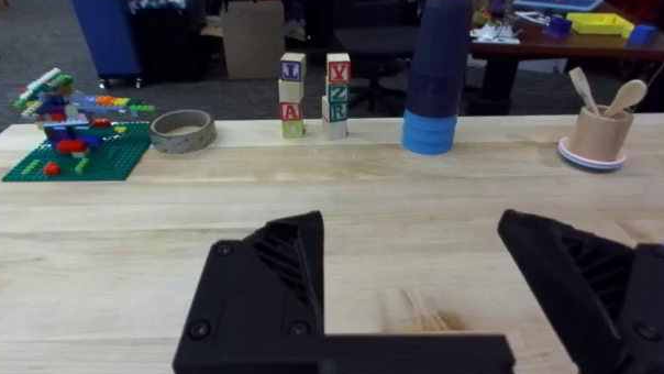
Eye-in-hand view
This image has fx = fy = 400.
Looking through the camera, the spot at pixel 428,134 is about 0.55 metres away.
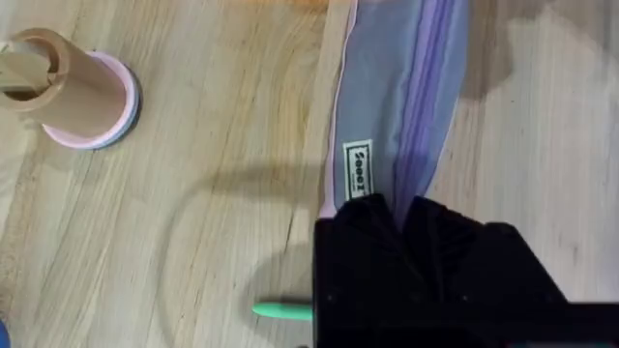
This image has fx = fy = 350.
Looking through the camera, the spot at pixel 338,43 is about 0.29 metres away.
